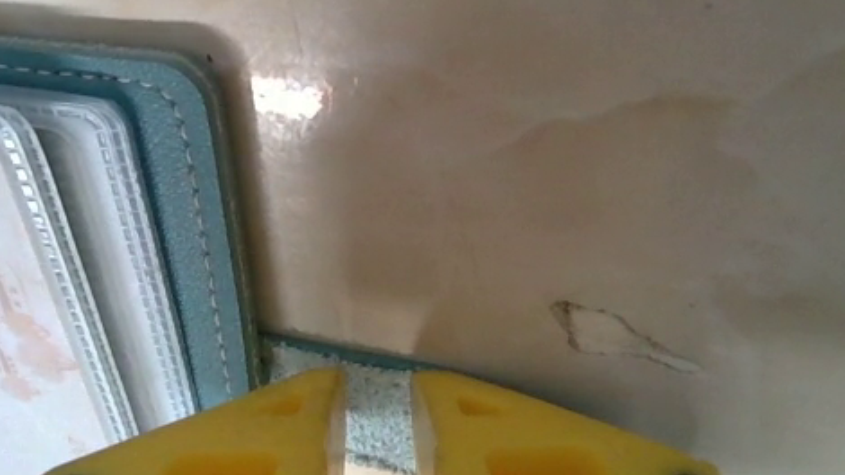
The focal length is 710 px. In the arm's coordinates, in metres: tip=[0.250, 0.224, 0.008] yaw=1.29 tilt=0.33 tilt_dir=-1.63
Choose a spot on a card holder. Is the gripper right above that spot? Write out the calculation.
Card holder: at (189, 216)
Spot straight below the gripper: (385, 394)
Gap right in the picture ≈ -0.022 m
Gap up in the picture ≈ 0.028 m
Picture right, in the arm's axes = (cos(yaw), sin(yaw)) = (cos(1.29), sin(1.29)) = (0.277, 0.961)
Picture up, in the arm's axes = (-sin(yaw), cos(yaw)) = (-0.961, 0.277)
Move = gap right · picture right + gap up · picture up = -0.022 · (0.277, 0.961) + 0.028 · (-0.961, 0.277) = (-0.033, -0.013) m
Target = tip + move = (0.250, 0.224) + (-0.033, -0.013) = (0.217, 0.211) m
Distance to move = √((-0.033)² + (-0.013)²) = 0.035 m
Lined up (within 0.02 m)? 0.035 ≥ 0.02, so no
